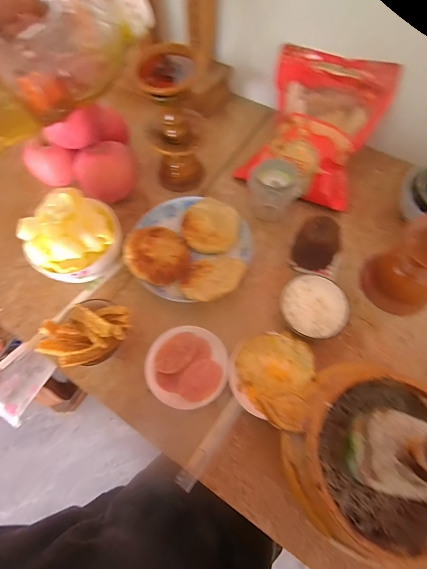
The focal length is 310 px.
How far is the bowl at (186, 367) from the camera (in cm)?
41.0
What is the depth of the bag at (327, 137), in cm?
50.5
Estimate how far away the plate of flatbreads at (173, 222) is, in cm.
47.0
